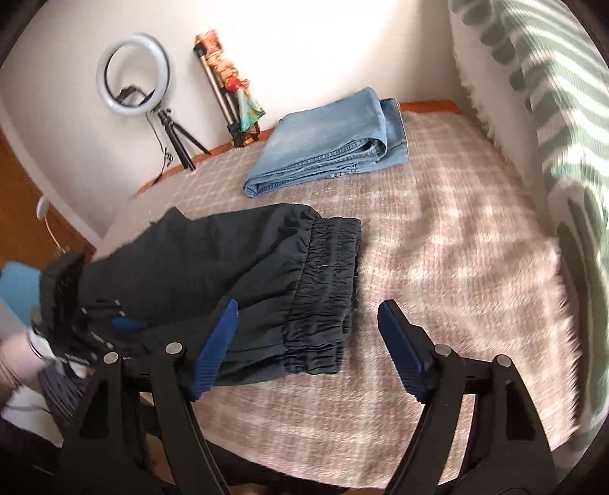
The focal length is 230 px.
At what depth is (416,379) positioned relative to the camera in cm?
6.6

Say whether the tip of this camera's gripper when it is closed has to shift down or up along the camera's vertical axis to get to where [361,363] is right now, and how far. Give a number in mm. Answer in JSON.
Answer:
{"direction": "down", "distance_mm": 69}

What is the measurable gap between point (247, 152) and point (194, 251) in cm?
28.3

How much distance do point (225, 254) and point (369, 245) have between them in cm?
18.0

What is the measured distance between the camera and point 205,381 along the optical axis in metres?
0.068

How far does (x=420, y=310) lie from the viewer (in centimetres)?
19.4

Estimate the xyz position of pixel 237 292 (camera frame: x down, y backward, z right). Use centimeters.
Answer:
(5.4, -24.6, -7.2)

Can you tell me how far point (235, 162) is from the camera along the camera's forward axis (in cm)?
50.1

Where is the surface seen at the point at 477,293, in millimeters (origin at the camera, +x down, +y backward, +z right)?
(49, -182, 168)

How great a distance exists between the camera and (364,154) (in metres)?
0.295

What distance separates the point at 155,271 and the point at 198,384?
0.356 metres

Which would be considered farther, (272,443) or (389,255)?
(389,255)

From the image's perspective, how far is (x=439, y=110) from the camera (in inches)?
15.31

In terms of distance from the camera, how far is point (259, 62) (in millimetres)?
412

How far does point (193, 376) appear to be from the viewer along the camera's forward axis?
0.206 ft

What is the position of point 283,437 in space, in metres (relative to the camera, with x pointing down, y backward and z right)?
(0.181, -0.165, -0.020)

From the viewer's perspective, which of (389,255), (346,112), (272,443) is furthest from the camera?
(346,112)

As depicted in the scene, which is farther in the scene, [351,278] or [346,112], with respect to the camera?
[346,112]

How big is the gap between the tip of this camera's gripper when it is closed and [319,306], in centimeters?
7.8

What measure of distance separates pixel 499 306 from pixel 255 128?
1.904 feet

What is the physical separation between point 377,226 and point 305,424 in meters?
0.225

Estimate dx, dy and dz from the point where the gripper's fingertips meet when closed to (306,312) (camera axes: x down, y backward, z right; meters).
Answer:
(0.025, -0.074, 0.001)

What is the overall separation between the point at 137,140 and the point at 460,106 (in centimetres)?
94.5

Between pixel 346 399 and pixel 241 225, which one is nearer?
pixel 346 399

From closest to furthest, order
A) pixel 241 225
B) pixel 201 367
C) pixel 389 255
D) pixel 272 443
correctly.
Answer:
pixel 201 367 < pixel 272 443 < pixel 389 255 < pixel 241 225

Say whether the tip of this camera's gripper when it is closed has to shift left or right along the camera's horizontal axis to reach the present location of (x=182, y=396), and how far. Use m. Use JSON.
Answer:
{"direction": "left", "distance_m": 0.036}

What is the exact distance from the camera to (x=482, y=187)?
24.7cm
